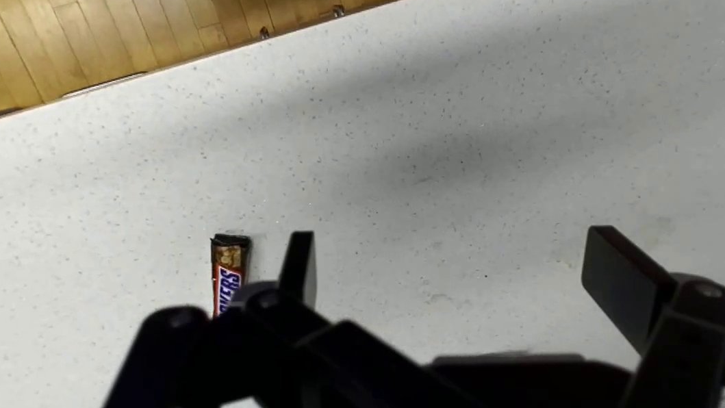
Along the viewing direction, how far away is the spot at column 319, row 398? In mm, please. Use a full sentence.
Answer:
The camera depth at the spot at column 319, row 398 is 92 mm.
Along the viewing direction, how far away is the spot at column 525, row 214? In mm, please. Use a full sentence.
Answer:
The camera depth at the spot at column 525, row 214 is 502 mm.
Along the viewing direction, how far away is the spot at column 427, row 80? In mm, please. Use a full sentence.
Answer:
The camera depth at the spot at column 427, row 80 is 437 mm.
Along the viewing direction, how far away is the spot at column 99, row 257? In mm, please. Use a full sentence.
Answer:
The camera depth at the spot at column 99, row 257 is 452 mm.
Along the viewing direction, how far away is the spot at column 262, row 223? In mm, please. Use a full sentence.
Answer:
The camera depth at the spot at column 262, row 223 is 464 mm.
